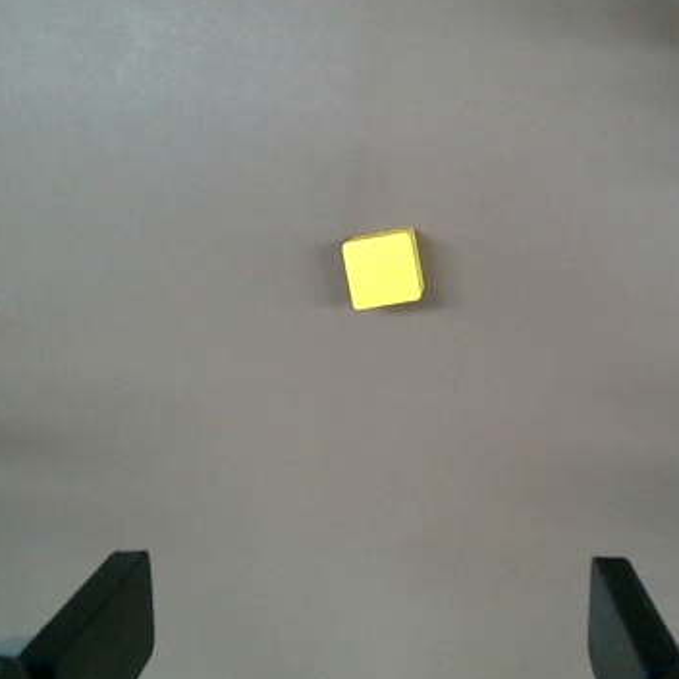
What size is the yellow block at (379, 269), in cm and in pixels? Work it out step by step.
Real span ≈ 5.1 cm
Endpoints: (348, 275), (418, 263)
Span in the image = √((418 - 348)² + (275 - 263)²) = 71 px
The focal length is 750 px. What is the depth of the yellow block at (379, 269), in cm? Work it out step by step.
Depth = focal length × real span / span in the image = 750 × 5.1 / 71 = 53.9 cm
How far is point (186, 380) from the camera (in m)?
0.605
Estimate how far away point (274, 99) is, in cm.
56.2
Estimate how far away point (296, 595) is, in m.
0.632
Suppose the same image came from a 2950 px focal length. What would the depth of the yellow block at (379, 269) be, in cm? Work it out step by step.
Depth = focal length × real span / span in the image = 2950 × 5.1 / 71 = 211.9 cm
